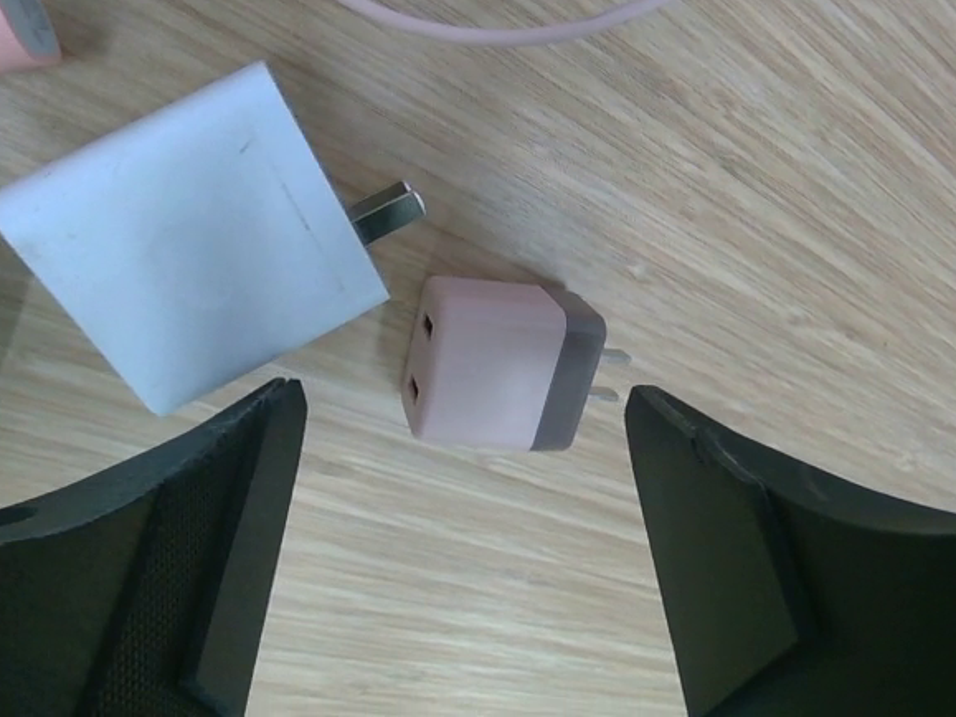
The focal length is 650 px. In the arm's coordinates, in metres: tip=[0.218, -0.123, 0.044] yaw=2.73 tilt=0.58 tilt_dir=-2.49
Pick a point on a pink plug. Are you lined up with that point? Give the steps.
Pink plug: at (504, 357)
Where the gripper would land: (451, 383)
Error right in the picture ≈ 0.013 m
Error up in the picture ≈ 0.006 m
Picture right, in the arm's axes = (cos(yaw), sin(yaw)) = (cos(2.73), sin(2.73)) = (-0.916, 0.400)
Picture up, in the arm's axes = (-sin(yaw), cos(yaw)) = (-0.400, -0.916)
Move = error right × picture right + error up × picture up = 0.013 × (-0.916, 0.400) + 0.006 × (-0.400, -0.916) = (-0.014, 0.000) m
New position = tip + move = (0.218, -0.123) + (-0.014, 0.000) = (0.204, -0.123) m
Distance to move = √((-0.014)² + 0.000²) = 0.014 m
Lined up (within 0.02 m)? 0.014 < 0.02, so yes
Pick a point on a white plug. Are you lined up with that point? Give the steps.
White plug: at (192, 237)
Where the gripper would land: (451, 383)
Error right in the picture ≈ -0.052 m
Error up in the picture ≈ 0.042 m
Picture right, in the arm's axes = (cos(yaw), sin(yaw)) = (cos(2.73), sin(2.73)) = (-0.916, 0.400)
Picture up, in the arm's axes = (-sin(yaw), cos(yaw)) = (-0.400, -0.916)
Move = error right × picture right + error up × picture up = -0.052 × (-0.916, 0.400) + 0.042 × (-0.400, -0.916) = (0.031, -0.059) m
New position = tip + move = (0.218, -0.123) + (0.031, -0.059) = (0.249, -0.182) m
Distance to move = √(0.031² + (-0.059)²) = 0.067 m
Lined up (within 0.02 m)? 0.067 ≥ 0.02, so no
